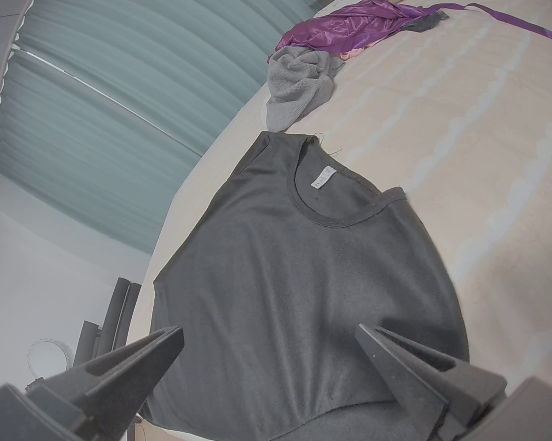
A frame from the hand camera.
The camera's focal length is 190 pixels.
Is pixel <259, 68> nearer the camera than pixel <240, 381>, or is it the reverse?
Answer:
pixel <240, 381>
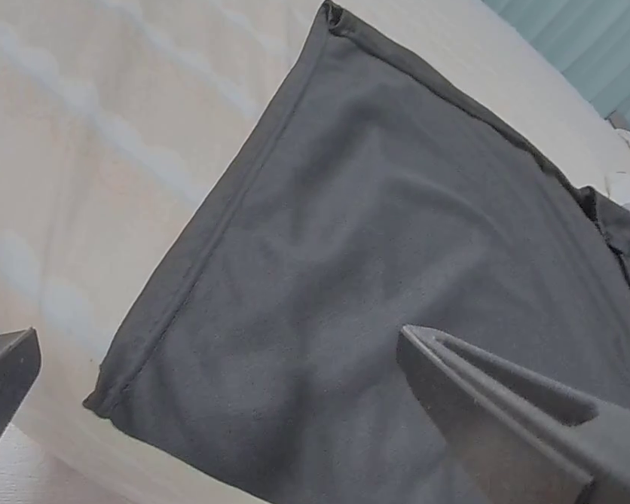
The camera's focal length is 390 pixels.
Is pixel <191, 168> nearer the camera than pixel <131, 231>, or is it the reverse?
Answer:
pixel <131, 231>
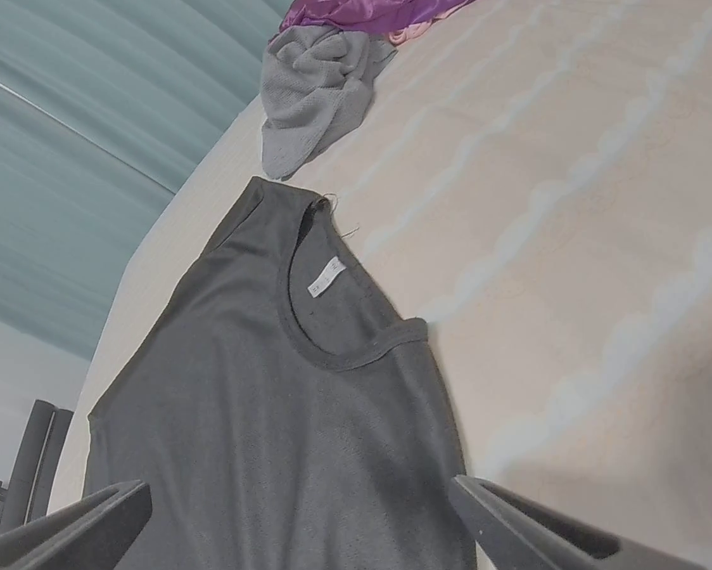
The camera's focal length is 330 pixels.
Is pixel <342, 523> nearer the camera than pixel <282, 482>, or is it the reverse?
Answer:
pixel <342, 523>
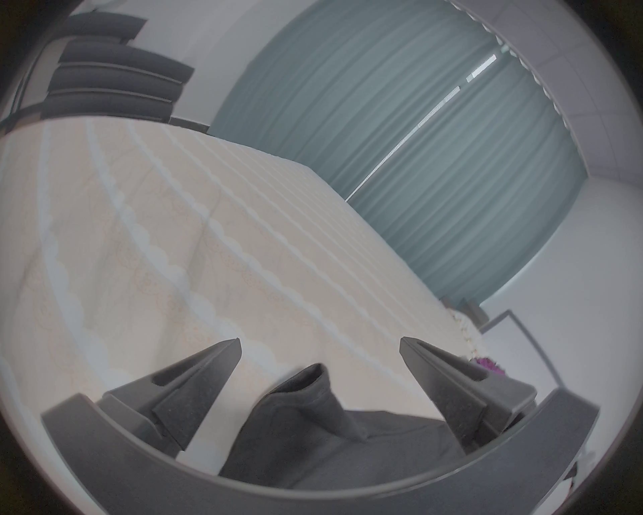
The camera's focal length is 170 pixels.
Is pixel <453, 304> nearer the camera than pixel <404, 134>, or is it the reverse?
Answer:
pixel <404, 134>
